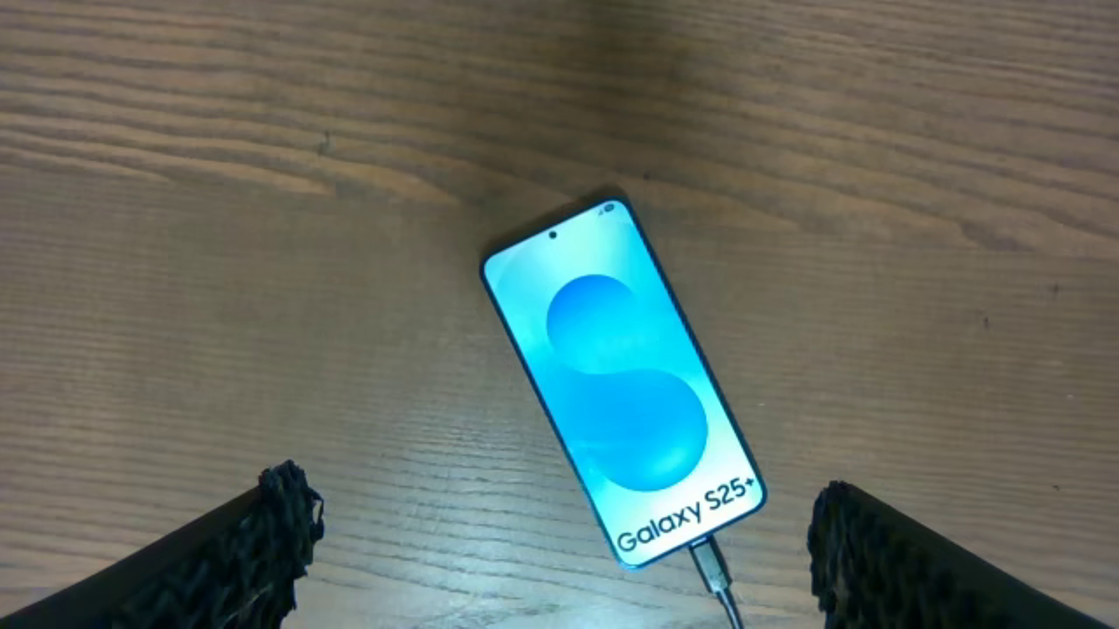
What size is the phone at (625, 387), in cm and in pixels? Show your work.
Physical span: about 15.7 cm
Endpoints: (546, 222), (698, 537)
Apparent span = sqrt((698 - 546)^2 + (537 - 222)^2) = 350 px
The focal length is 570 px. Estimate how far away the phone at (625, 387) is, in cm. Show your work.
Distance = focal length * physical span / apparent span = 570 * 15.7 / 350 = 25.6 cm
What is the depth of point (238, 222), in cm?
26.5
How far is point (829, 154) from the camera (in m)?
0.27
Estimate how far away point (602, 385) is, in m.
0.26
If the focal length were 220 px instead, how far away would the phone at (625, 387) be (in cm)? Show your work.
Distance = focal length * physical span / apparent span = 220 * 15.7 / 350 = 9.9 cm
